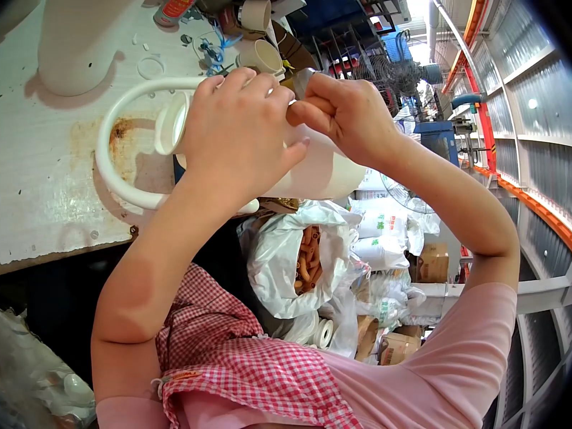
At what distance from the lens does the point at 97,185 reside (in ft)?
0.763

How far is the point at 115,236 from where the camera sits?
0.827 feet

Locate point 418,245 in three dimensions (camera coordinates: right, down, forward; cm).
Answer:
(200.0, 43.4, 286.1)

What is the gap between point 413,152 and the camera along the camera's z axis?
20.4 cm

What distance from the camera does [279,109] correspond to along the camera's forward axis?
0.170 meters

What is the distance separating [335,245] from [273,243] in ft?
0.841

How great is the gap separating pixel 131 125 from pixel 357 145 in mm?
342

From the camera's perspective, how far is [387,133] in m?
0.202

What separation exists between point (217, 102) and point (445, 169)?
0.793ft

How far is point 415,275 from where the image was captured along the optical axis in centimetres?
346.0

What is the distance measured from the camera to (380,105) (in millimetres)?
193

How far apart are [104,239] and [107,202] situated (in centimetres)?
5.6

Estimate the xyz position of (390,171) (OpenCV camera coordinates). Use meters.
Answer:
(0.116, -0.047, 0.220)

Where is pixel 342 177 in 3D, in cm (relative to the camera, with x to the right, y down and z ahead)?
(10.7, -6.9, 40.2)

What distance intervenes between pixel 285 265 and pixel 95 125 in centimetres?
59.6

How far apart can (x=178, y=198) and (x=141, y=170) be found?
20.0 centimetres

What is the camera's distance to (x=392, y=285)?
2969mm

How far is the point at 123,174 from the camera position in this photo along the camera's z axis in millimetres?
268
